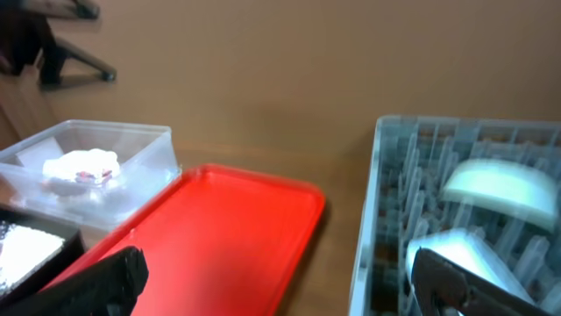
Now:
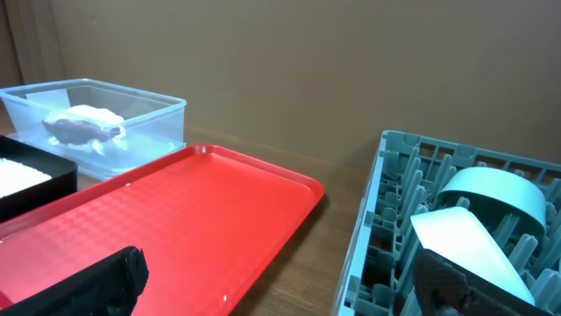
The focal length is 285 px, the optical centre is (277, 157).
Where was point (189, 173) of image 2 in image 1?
[190, 202]
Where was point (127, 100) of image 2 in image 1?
[115, 134]
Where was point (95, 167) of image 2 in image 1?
[98, 217]
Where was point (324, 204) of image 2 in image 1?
[328, 212]
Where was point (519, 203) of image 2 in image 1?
[524, 200]
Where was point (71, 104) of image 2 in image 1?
[62, 150]
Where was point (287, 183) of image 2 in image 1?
[287, 194]
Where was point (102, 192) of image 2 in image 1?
[109, 246]
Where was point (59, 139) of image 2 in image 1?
[57, 193]
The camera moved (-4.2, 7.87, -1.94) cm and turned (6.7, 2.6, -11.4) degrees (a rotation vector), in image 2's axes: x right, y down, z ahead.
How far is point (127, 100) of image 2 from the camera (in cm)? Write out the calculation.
In image 1: (115, 134)
Lens distortion: small
With the camera's turn undone = (115, 134) rotated by (-6.7, -2.6, 11.4) degrees = (104, 134)
Parallax in y = 134 - 100 = 34 px
Pixels from centre = 134 - 157 = -23 px
Depth = (focal length * move down - pixels from centre * move ahead) / parallax = (285 * 7.87 - (-23) * (-1.94)) / 34 = (2242.95 - 44.62) / 34 = 2198.33 / 34 = 64.7 cm
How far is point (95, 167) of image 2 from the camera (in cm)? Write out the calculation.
In image 1: (98, 217)
Lens distortion: small
With the camera's turn undone = (98, 217) rotated by (-6.7, -2.6, 11.4) degrees = (62, 215)
Parallax in y = 215 - 167 = 48 px
Pixels from centre = 215 - 157 = 58 px
Depth = (focal length * move down - pixels from centre * move ahead) / parallax = (285 * 7.87 - 58 * (-1.94)) / 48 = (2242.95 - (-112.52)) / 48 = 2355.47 / 48 = 49.1 cm
